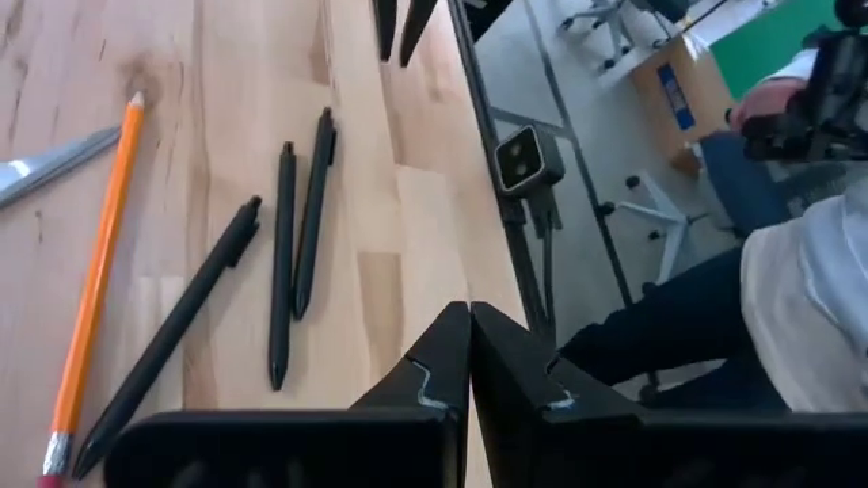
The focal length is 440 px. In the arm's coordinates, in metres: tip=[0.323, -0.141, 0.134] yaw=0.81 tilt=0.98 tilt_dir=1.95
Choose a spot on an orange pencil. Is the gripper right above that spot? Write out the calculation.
Orange pencil: at (68, 405)
Spot straight below the gripper: (299, 408)
Offset right in the image ≈ -0.091 m
Offset up in the image ≈ -0.008 m
Image right, in the arm's axes = (cos(yaw), sin(yaw)) = (cos(0.81), sin(0.81)) = (0.689, 0.724)
Image up, in the arm's axes = (-sin(yaw), cos(yaw)) = (-0.724, 0.689)
Move = offset right * image right + offset up * image up = -0.091 * (0.689, 0.724) + (-0.008) * (-0.724, 0.689) = (-0.057, -0.071) m
New position = tip + move = (0.323, -0.141) + (-0.057, -0.071) = (0.266, -0.212) m
Length of the move = sqrt((-0.057)^2 + (-0.071)^2) = 0.091 m
Lined up (within 0.02 m)? 0.091 >= 0.02, so no
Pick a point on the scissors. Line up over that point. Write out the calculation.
Scissors: at (29, 171)
Spot straight below the gripper: (299, 408)
Offset right in the image ≈ -0.136 m
Offset up in the image ≈ 0.087 m
Image right, in the arm's axes = (cos(yaw), sin(yaw)) = (cos(0.81), sin(0.81)) = (0.689, 0.724)
Image up, in the arm's axes = (-sin(yaw), cos(yaw)) = (-0.724, 0.689)
Move = offset right * image right + offset up * image up = -0.136 * (0.689, 0.724) + 0.087 * (-0.724, 0.689) = (-0.157, -0.039) m
New position = tip + move = (0.323, -0.141) + (-0.157, -0.039) = (0.166, -0.180) m
Length of the move = sqrt((-0.157)^2 + (-0.039)^2) = 0.162 m
Already lined up (within 0.02 m)? 0.162 >= 0.02, so no
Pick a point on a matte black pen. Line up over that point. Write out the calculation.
Matte black pen: at (327, 134)
Spot straight below the gripper: (299, 408)
Offset right in the image ≈ -0.011 m (as if seen from straight overhead; perspective puts the point's pixel right of the landing spot)
Offset up in the image ≈ 0.166 m
Image right, in the arm's axes = (cos(yaw), sin(yaw)) = (cos(0.81), sin(0.81)) = (0.689, 0.724)
Image up, in the arm's axes = (-sin(yaw), cos(yaw)) = (-0.724, 0.689)
Move = offset right * image right + offset up * image up = -0.011 * (0.689, 0.724) + 0.166 * (-0.724, 0.689) = (-0.128, 0.106) m
New position = tip + move = (0.323, -0.141) + (-0.128, 0.106) = (0.195, -0.035) m
Length of the move = sqrt((-0.128)^2 + 0.106^2) = 0.166 m
Already lined up (within 0.02 m)? 0.166 >= 0.02, so no
